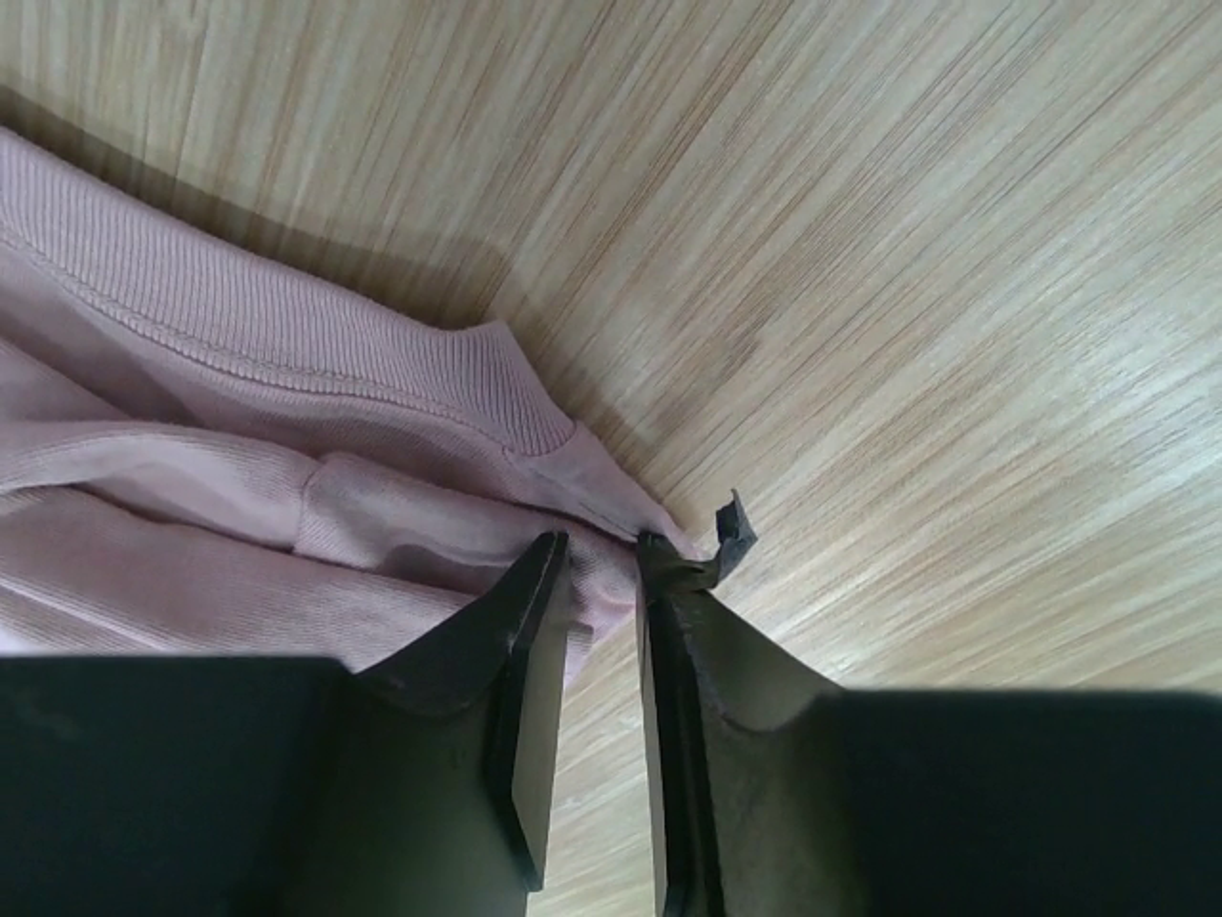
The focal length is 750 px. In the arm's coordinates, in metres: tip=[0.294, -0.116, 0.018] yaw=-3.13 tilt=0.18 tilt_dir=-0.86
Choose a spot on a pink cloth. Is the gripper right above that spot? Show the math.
Pink cloth: at (230, 440)
Going straight down, the gripper lands at: (599, 547)
Gap right in the picture ~ -0.065 m
Gap up in the picture ~ 0.027 m
Picture right, in the arm's axes = (cos(yaw), sin(yaw)) = (cos(-3.13), sin(-3.13)) = (-1.000, -0.012)
Picture up, in the arm's axes = (-sin(yaw), cos(yaw)) = (0.012, -1.000)
Move = gap right * picture right + gap up * picture up = -0.065 * (-1.000, -0.012) + 0.027 * (0.012, -1.000) = (0.065, -0.026) m
Goal = tip + move = (0.294, -0.116) + (0.065, -0.026) = (0.359, -0.142) m
Distance to move = sqrt(0.065**2 + (-0.026)**2) = 0.070 m
Lined up (within 0.02 m)? 0.070 >= 0.02, so no
